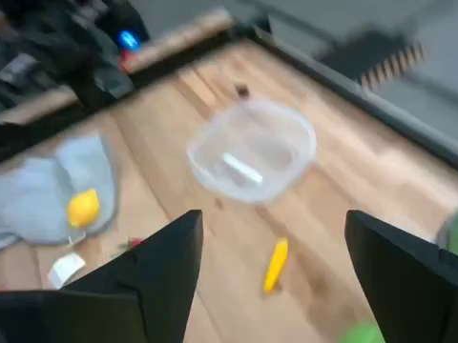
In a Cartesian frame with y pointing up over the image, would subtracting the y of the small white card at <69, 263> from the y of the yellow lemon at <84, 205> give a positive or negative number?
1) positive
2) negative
1) positive
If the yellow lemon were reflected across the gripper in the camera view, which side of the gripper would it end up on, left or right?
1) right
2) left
1) right
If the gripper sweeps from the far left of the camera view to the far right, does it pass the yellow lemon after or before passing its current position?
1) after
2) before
2) before
